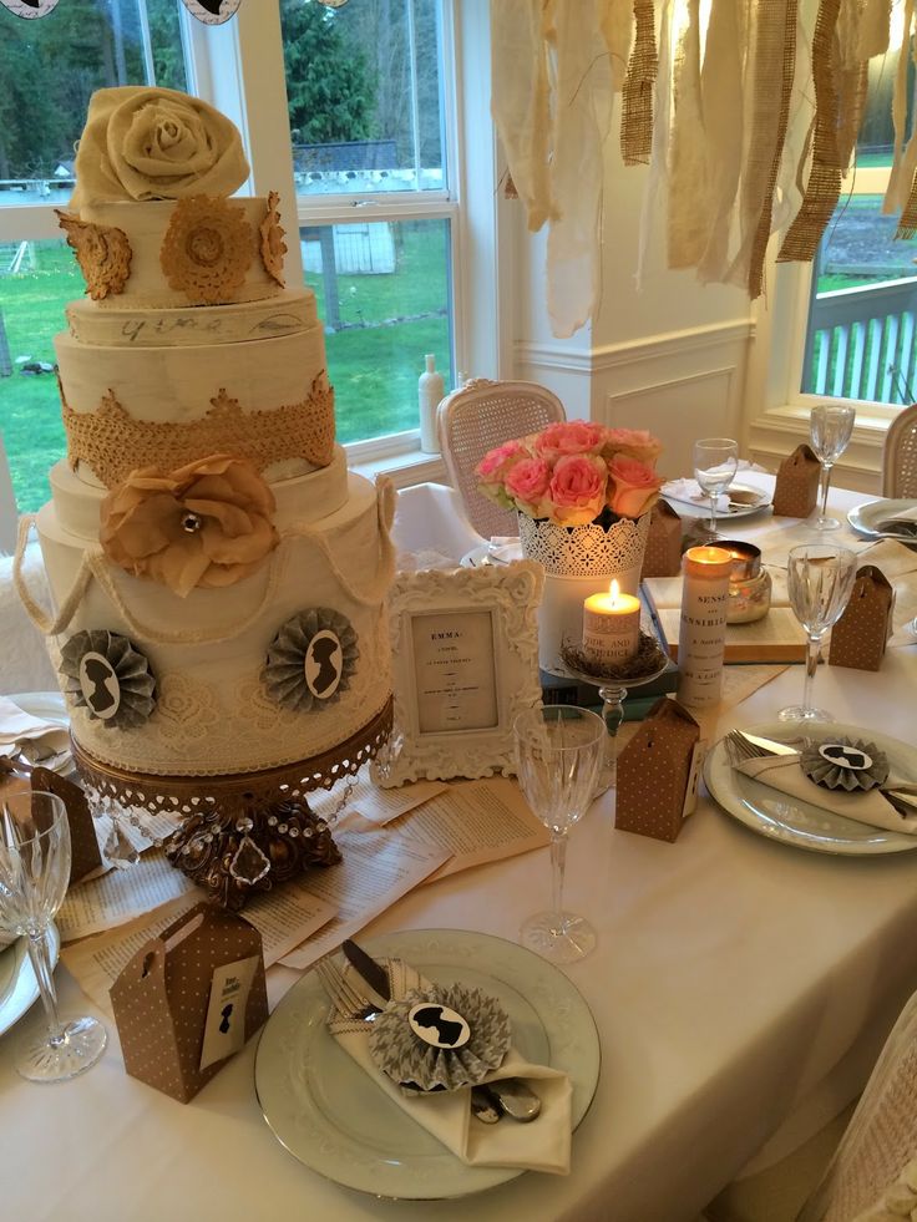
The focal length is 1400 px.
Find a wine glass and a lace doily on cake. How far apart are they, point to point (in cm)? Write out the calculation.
Wine glass: pixel (558, 806), depth ≈ 111.6 cm
Lace doily on cake: pixel (201, 435), depth ≈ 112.1 cm
Offset in the image plane ≈ 41.3 cm
Depth offset = 112.1 − 111.6 = 0.5 cm
Straight-line distance = √(offset in the image plane² + depth offset²) = √(41.3² + 0.5²) = 41.3 cm
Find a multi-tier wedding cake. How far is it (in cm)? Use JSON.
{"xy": [203, 472], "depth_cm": 107.4}
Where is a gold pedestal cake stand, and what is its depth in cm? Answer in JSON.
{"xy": [241, 815], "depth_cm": 118.8}
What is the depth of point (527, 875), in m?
1.243
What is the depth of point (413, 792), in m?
1.375
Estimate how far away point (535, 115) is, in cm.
155.4
